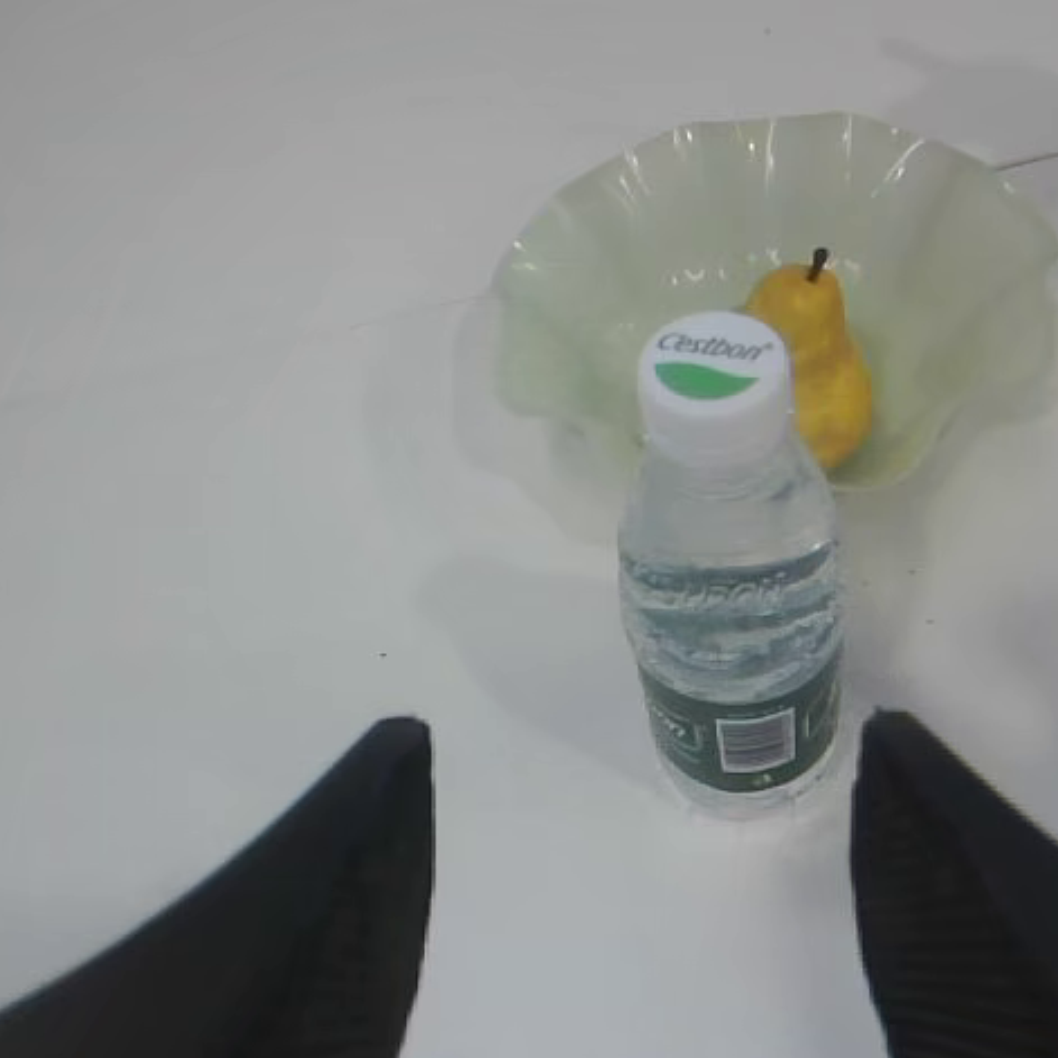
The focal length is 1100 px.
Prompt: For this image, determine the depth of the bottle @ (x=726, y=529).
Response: The estimated depth of the bottle @ (x=726, y=529) from the camera is 24.6 cm.

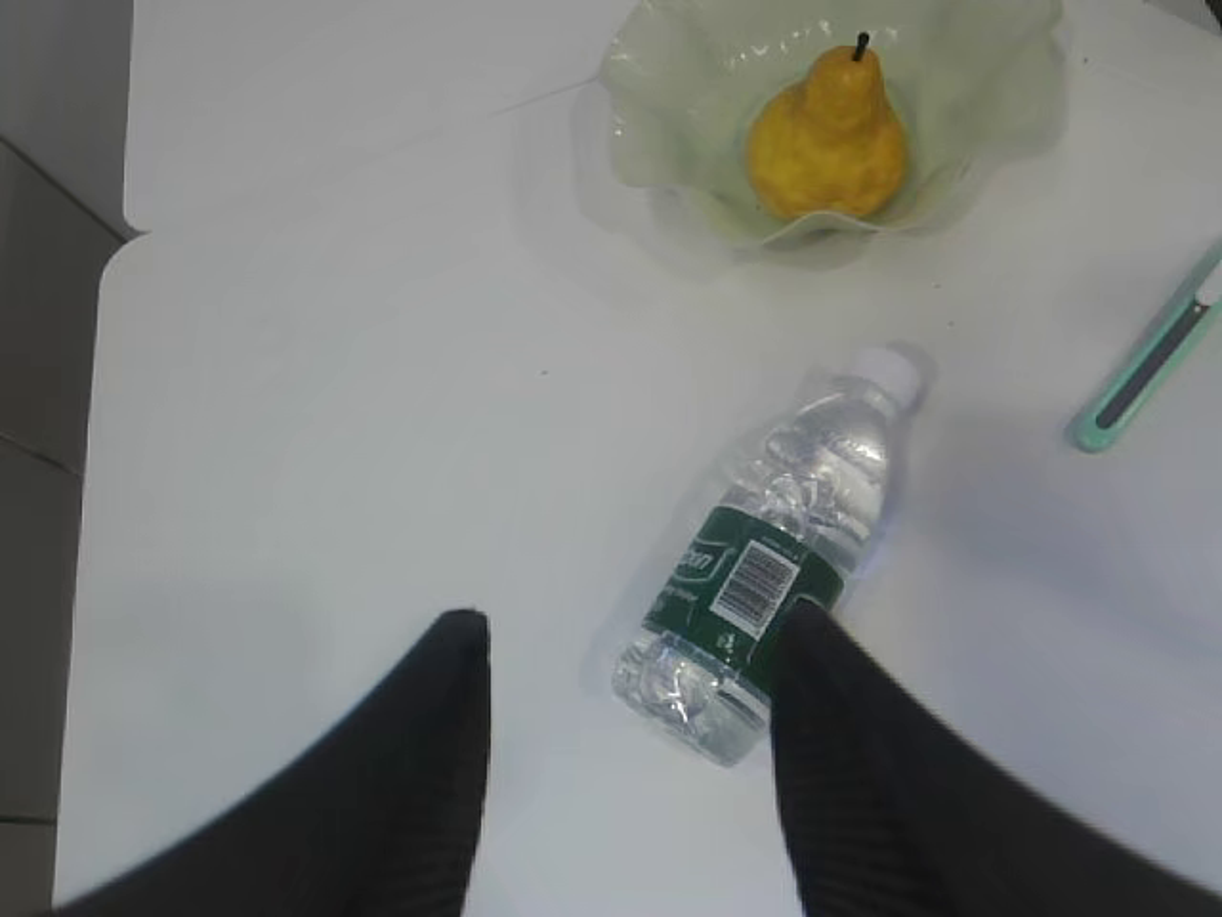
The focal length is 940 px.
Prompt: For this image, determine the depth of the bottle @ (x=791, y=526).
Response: The estimated depth of the bottle @ (x=791, y=526) from the camera is 35.4 cm.

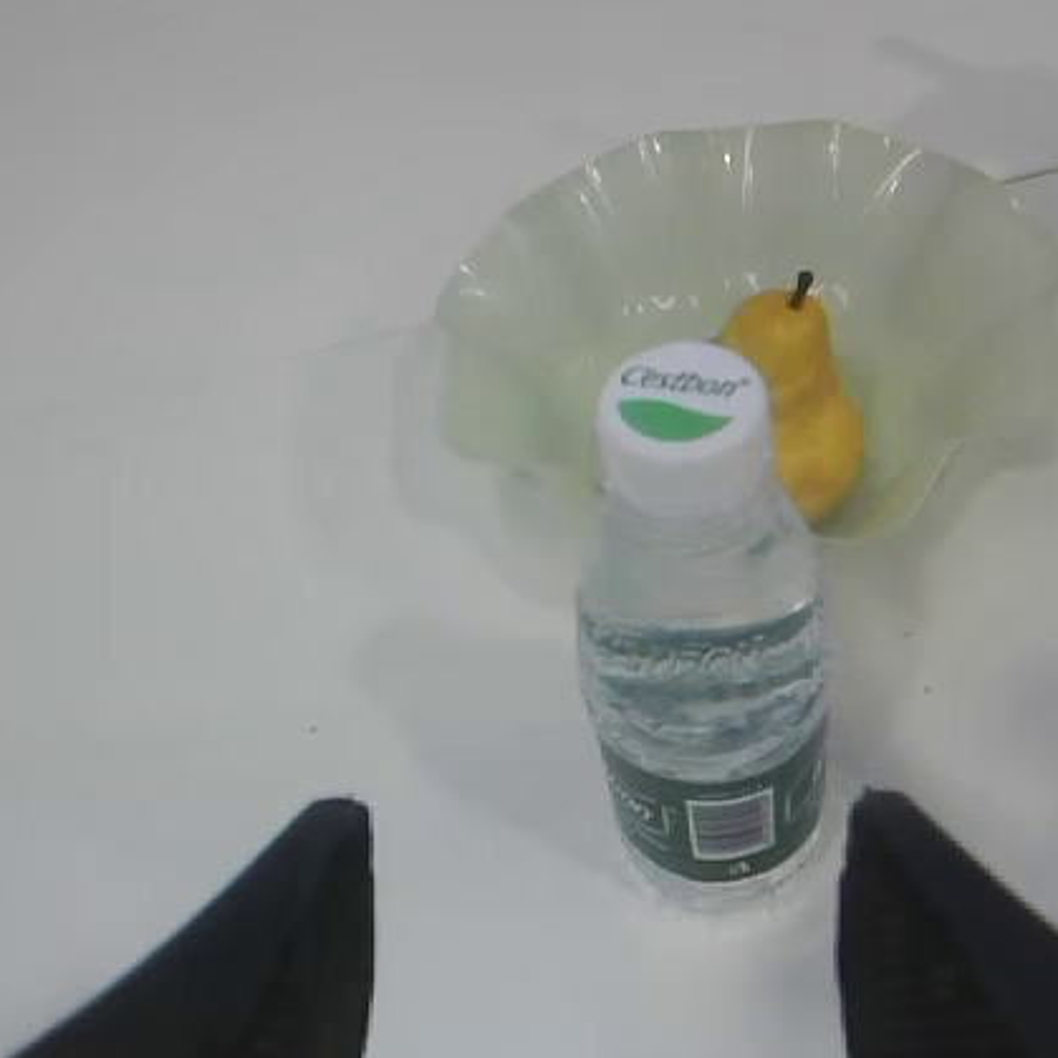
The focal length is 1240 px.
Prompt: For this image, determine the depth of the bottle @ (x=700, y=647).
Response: The estimated depth of the bottle @ (x=700, y=647) from the camera is 25.6 cm.

